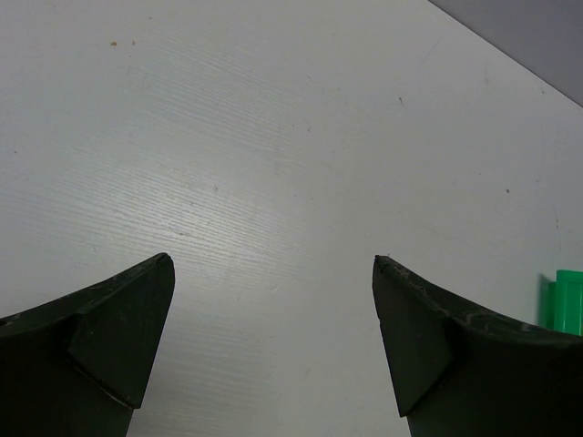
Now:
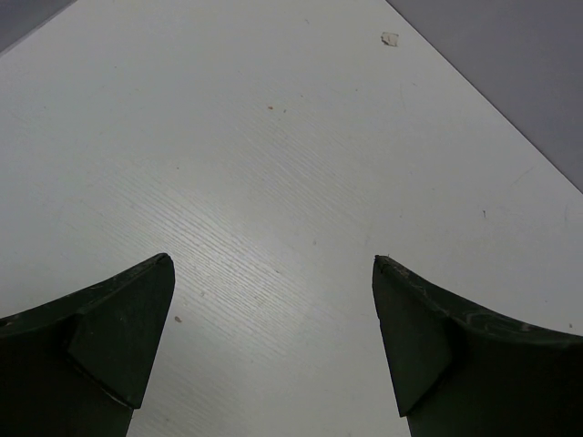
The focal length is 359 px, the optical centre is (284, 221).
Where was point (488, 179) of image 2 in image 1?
[397, 61]
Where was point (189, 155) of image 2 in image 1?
[23, 132]
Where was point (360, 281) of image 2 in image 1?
[279, 215]
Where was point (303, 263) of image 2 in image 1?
[209, 216]
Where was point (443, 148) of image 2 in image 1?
[339, 38]
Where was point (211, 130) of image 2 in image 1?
[43, 93]
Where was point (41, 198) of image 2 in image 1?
out of view
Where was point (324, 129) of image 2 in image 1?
[191, 53]
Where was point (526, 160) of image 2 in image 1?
[434, 28]
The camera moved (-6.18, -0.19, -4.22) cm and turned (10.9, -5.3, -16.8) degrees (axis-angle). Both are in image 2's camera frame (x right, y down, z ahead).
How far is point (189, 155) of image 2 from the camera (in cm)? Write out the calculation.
Match in image 1: (23, 132)
Lens distortion: small
Without the rotation = (23, 132) rotated by (-10.9, 5.3, 16.8) degrees = (103, 145)
Shift in x = 103 − 189 = -86 px
Pixels from centre = 103 − 284 = -181 px
Depth = (focal length × move right − pixels from centre × move ahead) ÷ shift = (359 × (-6.18) − (-181) × (-4.22)) ÷ (-86) = (-2218.62 − 763.82) ÷ (-86) = -2982.44 ÷ (-86) = 34.7 cm
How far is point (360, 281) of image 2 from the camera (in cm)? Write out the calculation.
Match in image 1: (279, 215)
Lens distortion: small
Without the rotation = (279, 215) rotated by (-10.9, 5.3, 16.8) degrees = (304, 287)
Shift in x = 304 − 360 = -56 px
Pixels from centre = 304 − 284 = 20 px
Depth = (focal length × move right − pixels from centre × move ahead) ÷ shift = (359 × (-6.18) − 20 × (-4.22)) ÷ (-56) = (-2218.62 − (-84.4)) ÷ (-56) = -2134.22 ÷ (-56) = 38.1 cm
